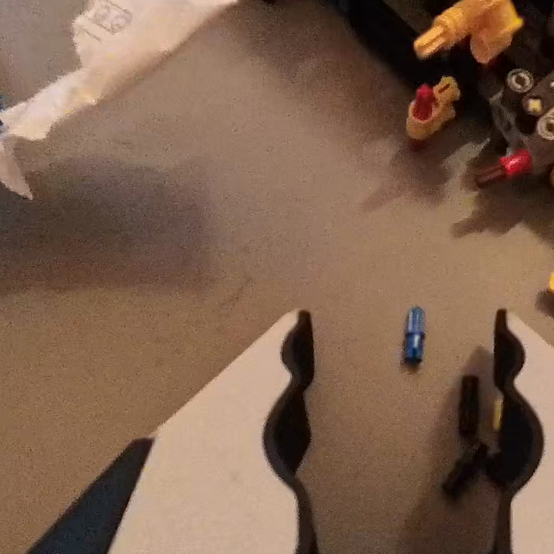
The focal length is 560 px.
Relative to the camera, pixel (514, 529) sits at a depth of 0.07 m.
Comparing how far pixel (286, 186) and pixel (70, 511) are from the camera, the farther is pixel (286, 186).
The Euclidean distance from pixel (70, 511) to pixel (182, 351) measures 0.08 m.
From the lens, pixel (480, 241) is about 0.16 m away.
